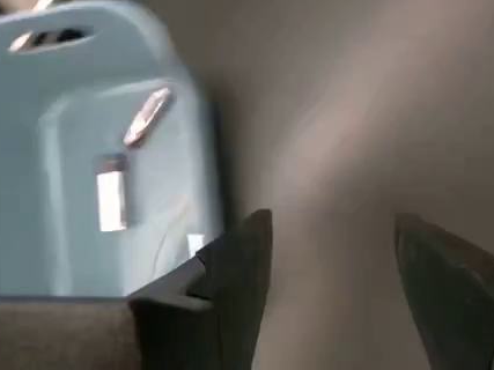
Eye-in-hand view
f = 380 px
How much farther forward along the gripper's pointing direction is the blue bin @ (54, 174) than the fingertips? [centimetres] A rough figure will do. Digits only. 15
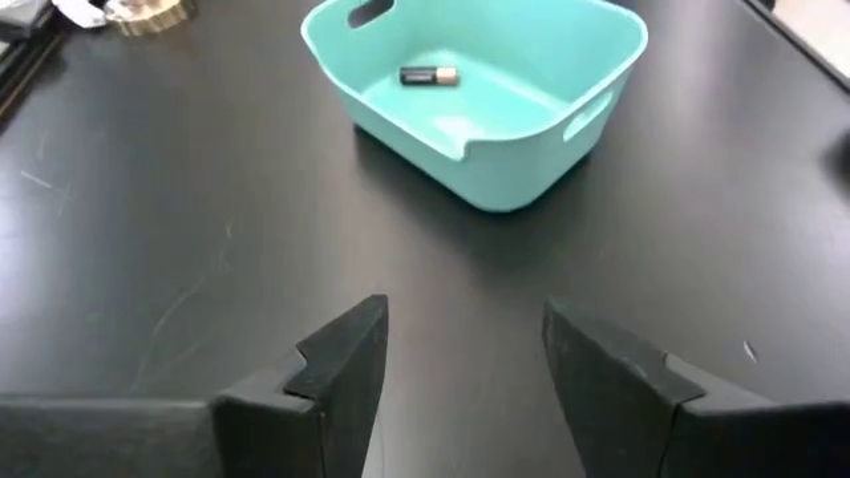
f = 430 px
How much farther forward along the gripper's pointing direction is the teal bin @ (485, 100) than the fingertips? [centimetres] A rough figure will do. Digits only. 31
